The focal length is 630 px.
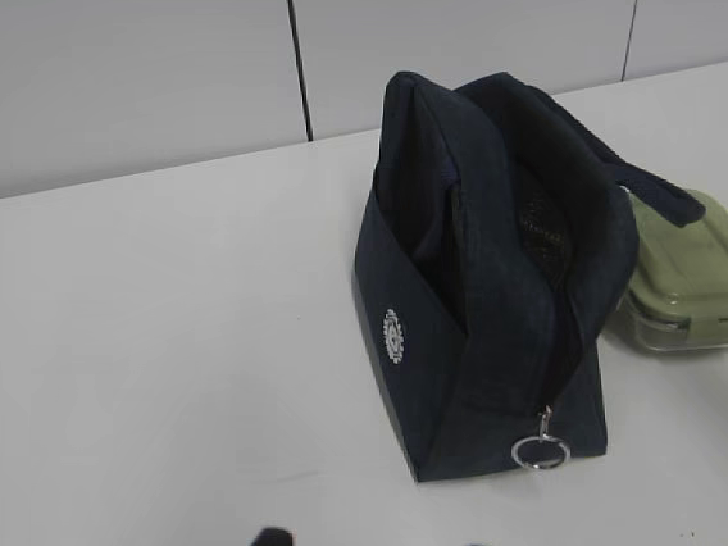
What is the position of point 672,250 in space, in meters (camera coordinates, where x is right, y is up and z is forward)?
(0.218, 0.016, 0.451)

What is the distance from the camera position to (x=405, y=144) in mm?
405

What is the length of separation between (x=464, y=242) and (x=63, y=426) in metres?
0.34

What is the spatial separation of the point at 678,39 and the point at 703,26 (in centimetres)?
3.0

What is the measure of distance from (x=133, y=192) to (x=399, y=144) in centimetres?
39.2

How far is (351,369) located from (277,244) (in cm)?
17.0

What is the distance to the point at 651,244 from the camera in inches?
18.06

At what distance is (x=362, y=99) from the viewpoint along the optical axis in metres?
0.73

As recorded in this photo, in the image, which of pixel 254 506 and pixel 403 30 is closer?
pixel 254 506

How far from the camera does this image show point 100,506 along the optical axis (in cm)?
42.0

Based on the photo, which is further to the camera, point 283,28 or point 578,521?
point 283,28

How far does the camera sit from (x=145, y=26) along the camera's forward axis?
623 millimetres

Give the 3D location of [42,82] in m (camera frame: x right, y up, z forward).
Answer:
(-0.328, 0.195, 0.641)

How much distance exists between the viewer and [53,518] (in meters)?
0.42

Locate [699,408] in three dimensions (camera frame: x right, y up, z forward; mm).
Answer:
(221, -89, 426)

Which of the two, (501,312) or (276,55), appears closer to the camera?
(501,312)

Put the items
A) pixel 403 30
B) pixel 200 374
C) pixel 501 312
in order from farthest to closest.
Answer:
pixel 403 30
pixel 200 374
pixel 501 312

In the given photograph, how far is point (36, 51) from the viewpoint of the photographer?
619 mm

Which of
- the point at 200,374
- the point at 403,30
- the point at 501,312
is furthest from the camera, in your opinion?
the point at 403,30

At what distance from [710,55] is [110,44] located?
700mm

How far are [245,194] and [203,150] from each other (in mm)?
108

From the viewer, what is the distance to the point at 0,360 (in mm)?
525

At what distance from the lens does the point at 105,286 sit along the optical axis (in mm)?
579
